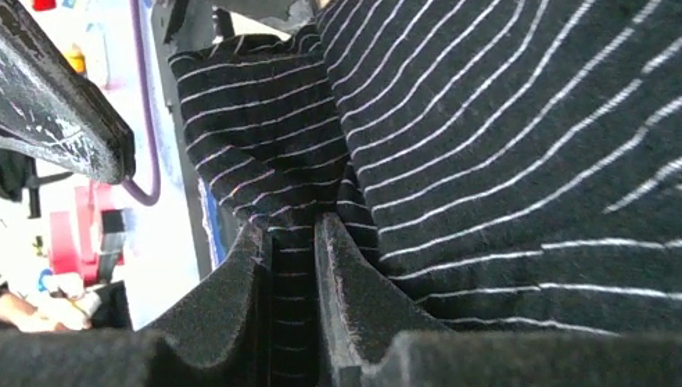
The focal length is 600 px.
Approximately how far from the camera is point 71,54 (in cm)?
69.8

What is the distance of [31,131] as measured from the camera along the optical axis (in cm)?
12.5

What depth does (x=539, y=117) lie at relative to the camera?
0.295ft

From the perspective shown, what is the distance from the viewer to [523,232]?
97mm

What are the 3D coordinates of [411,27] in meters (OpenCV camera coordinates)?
(0.014, -0.033, 0.120)

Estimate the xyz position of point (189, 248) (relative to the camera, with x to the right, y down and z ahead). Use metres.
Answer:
(-0.095, 0.034, 0.375)

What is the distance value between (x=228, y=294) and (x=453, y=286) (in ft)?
0.143

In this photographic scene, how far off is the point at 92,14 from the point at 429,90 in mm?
727

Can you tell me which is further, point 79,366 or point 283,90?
point 283,90

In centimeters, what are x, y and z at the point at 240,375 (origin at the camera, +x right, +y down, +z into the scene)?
(-1.0, 1.8, 6.1)

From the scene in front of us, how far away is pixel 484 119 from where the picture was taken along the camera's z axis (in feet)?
0.336

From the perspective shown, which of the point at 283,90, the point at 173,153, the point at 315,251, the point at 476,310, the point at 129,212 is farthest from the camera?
the point at 129,212

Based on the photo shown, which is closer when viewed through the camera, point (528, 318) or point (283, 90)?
point (528, 318)

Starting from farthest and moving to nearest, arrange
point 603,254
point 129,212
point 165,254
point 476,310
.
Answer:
point 129,212
point 165,254
point 476,310
point 603,254

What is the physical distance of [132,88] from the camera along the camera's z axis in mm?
533

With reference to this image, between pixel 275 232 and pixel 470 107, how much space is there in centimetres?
5.2

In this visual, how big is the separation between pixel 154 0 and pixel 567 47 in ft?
1.013

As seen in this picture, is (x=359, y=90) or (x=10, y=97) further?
(x=359, y=90)

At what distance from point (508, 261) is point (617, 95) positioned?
0.114 ft

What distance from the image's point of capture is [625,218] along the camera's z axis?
7.8 cm

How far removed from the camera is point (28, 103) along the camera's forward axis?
4.70 inches

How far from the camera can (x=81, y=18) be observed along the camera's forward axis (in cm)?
73.8

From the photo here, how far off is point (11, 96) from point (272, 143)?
2.42 inches
